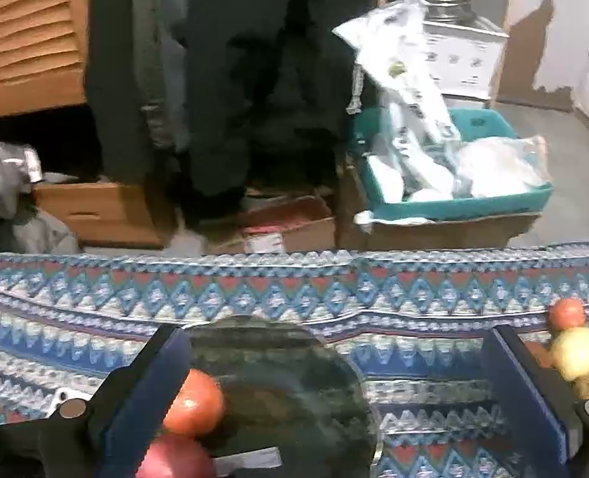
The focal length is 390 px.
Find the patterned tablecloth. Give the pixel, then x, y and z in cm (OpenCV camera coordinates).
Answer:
(399, 285), at (11.9, 5.4, 42.5)

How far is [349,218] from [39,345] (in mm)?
566

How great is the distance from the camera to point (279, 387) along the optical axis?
362 millimetres

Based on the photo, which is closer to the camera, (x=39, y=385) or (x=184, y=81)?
(x=39, y=385)

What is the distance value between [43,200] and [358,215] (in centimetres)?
77.1

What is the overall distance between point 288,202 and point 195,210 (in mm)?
224

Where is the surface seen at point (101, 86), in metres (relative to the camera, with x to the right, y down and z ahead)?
(-0.327, -0.247, 0.552)

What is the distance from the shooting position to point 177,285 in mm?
444

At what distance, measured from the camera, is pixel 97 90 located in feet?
1.829

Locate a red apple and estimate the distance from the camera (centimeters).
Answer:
[175, 472], 25.9 centimeters

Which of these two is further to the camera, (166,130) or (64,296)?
(166,130)

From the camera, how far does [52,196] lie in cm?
82.4

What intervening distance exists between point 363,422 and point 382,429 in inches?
1.15

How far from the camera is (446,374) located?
1.191 ft

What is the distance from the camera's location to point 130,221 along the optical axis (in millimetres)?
873

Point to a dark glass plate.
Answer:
[298, 424]

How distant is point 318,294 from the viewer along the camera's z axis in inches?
17.30

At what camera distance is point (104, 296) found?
0.430 metres

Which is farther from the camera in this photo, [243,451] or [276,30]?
[276,30]

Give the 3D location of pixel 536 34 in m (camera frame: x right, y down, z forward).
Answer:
(1.077, -0.927, 1.319)

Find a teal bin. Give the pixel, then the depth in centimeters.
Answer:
(456, 178), 63.4 centimeters
